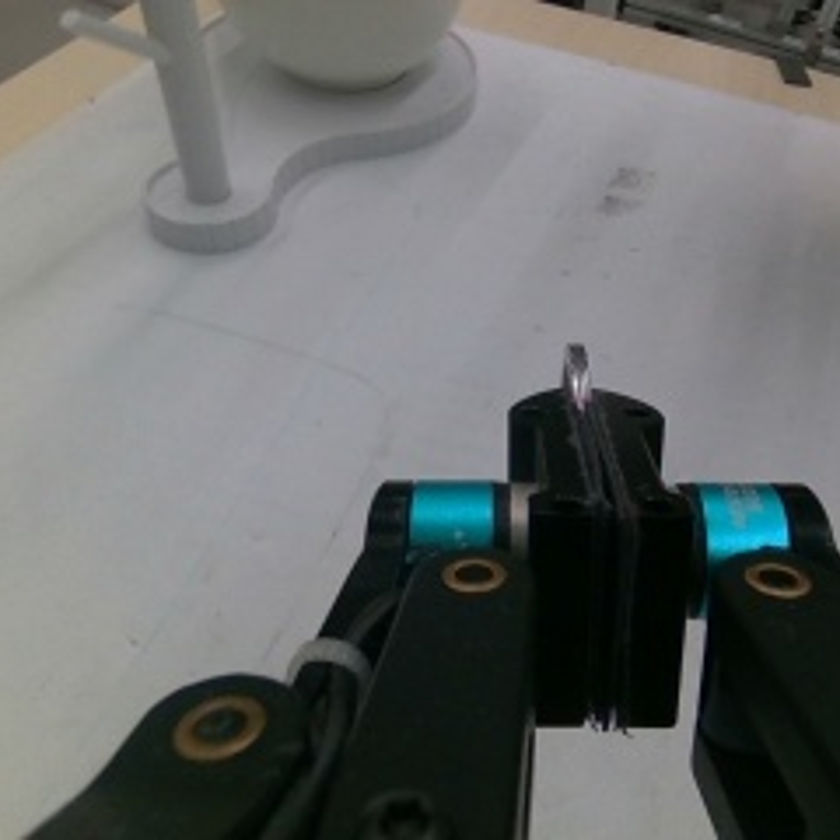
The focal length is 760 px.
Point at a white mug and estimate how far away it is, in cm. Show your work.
Position in the image: (348, 43)
Endpoints: (253, 45), (435, 45)
Size in pixels = 435 − 253 = 182 px
Real size ≈ 9.4 cm
Depth = focal length × real size / size in pixels = 760 × 9.4 / 182 = 39.3 cm
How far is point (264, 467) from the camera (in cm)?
27.6
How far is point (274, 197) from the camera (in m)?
0.363
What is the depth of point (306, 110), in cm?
40.5
